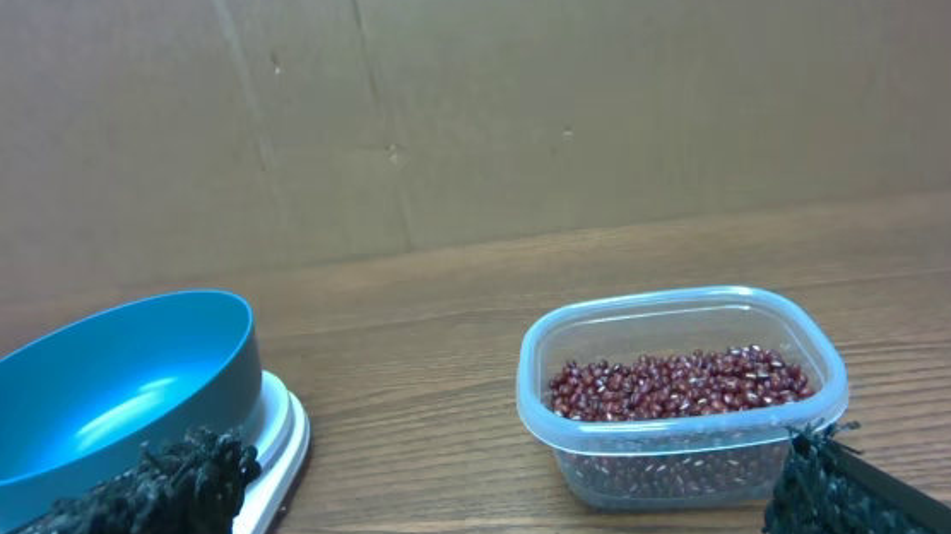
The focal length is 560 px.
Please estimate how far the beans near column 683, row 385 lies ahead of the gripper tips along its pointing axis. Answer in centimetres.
17.4 cm.
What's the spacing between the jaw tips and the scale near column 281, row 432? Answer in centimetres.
29.6 cm.
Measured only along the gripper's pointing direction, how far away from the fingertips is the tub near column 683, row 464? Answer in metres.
0.124 m.
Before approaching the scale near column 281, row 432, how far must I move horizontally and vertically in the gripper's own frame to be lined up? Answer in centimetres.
Left: 14.6 cm; down: 17.0 cm.
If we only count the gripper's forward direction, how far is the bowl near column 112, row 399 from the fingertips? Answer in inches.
8.8 in.
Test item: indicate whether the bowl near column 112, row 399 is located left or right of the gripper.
Left.
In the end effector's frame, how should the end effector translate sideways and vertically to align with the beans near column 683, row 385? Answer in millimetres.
Right: 90 mm; down: 118 mm.
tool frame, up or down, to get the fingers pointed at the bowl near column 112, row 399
Down.
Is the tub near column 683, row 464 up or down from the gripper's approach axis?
Down.
